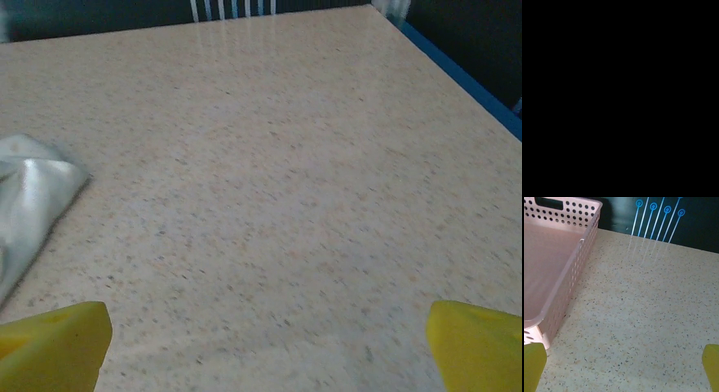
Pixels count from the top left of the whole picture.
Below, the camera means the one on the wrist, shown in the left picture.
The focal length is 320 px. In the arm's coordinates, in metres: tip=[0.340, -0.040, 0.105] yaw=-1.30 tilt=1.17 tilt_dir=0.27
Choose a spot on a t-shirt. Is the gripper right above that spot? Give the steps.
T-shirt: pixel (33, 204)
Where the gripper would land: (268, 385)
Gap right in the image ~ -0.165 m
Gap up in the image ~ 0.109 m
Image right, in the arm's axes = (cos(yaw), sin(yaw)) = (cos(-1.30), sin(-1.30)) = (0.267, -0.964)
Image up, in the arm's axes = (-sin(yaw), cos(yaw)) = (0.964, 0.267)
Move = gap right * image right + gap up * image up = -0.165 * (0.267, -0.964) + 0.109 * (0.964, 0.267) = (0.061, 0.188) m
New position = tip + move = (0.340, -0.040) + (0.061, 0.188) = (0.401, 0.148) m
Length of the move = sqrt(0.061**2 + 0.188**2) = 0.198 m
Lined up (within 0.02 m)? 0.198 >= 0.02, so no
